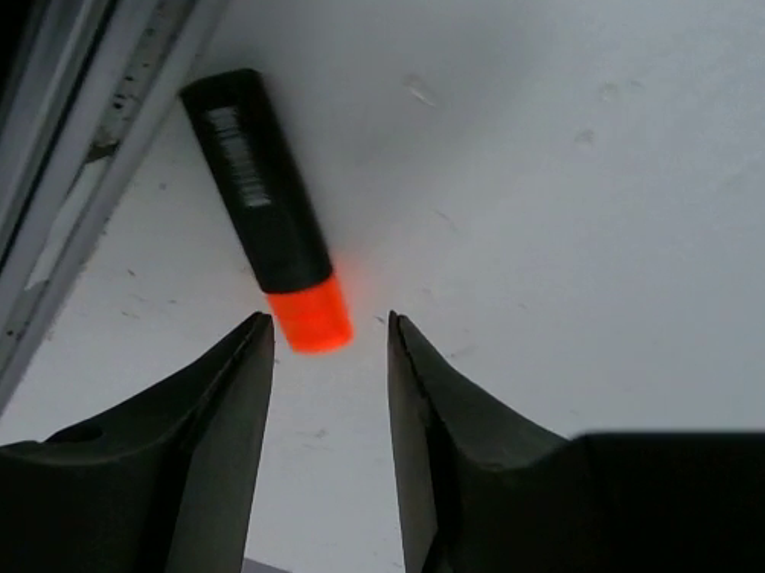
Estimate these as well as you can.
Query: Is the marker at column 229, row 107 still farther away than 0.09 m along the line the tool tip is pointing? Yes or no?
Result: No
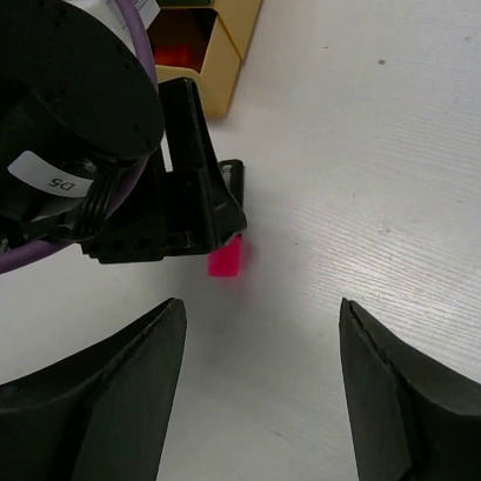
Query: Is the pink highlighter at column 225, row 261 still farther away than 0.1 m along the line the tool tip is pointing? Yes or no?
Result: Yes
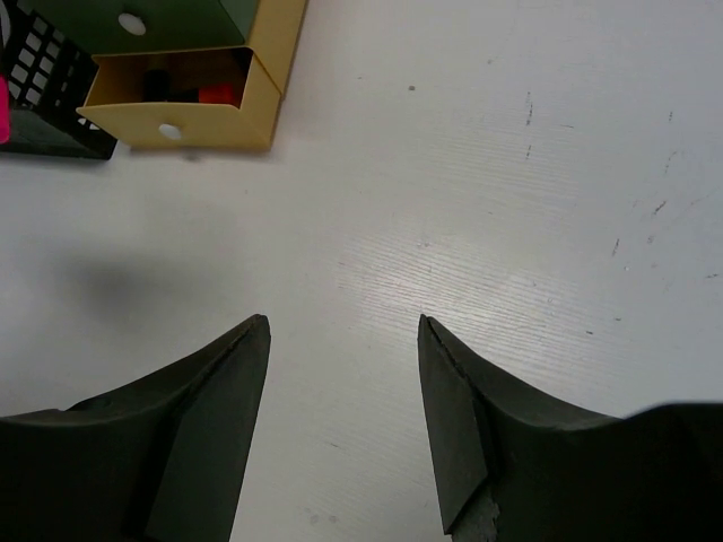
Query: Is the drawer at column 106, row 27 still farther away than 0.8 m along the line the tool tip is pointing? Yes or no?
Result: No
